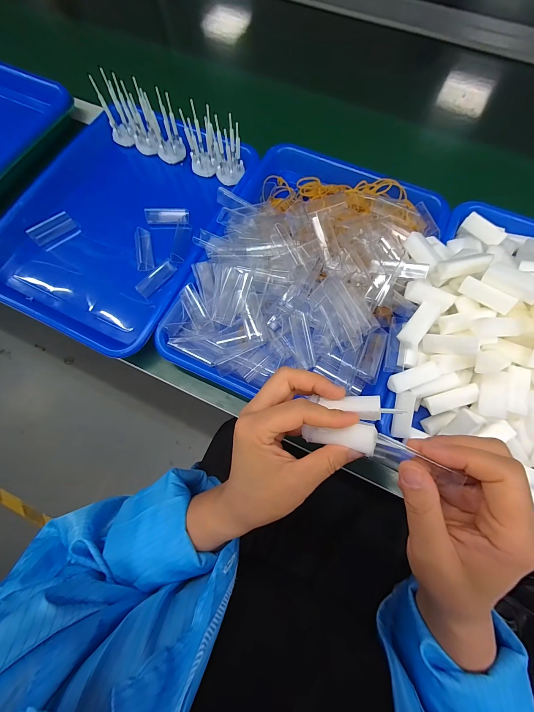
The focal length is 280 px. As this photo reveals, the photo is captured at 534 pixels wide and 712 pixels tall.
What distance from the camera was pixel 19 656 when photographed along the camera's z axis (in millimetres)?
154

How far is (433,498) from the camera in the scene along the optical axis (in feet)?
0.552

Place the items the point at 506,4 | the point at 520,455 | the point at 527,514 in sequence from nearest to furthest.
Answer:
the point at 527,514 < the point at 520,455 < the point at 506,4

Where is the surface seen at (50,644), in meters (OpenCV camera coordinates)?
(-0.125, 0.167, 0.164)

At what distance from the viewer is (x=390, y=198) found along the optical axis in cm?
36.5

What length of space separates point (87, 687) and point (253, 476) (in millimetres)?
135

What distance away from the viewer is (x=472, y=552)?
6.33 inches

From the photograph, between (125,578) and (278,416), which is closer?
(278,416)

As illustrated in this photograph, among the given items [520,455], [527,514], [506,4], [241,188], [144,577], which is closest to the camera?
[527,514]

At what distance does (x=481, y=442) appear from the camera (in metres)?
0.175

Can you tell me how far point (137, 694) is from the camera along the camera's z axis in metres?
0.145

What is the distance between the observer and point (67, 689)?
14.9cm

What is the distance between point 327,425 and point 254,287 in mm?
166

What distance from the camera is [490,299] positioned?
0.856 ft

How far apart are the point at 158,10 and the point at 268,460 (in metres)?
1.697

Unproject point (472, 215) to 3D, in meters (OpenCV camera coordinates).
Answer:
(0.232, -0.159, 0.319)

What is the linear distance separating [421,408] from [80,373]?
67.78 inches

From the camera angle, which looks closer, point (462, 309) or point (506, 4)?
point (462, 309)

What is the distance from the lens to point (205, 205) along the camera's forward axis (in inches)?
18.00

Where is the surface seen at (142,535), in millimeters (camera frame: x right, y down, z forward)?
(-106, 153, 240)

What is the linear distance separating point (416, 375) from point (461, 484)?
0.346 feet

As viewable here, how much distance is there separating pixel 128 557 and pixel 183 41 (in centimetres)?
172.4

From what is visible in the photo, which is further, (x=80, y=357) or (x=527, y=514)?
(x=80, y=357)
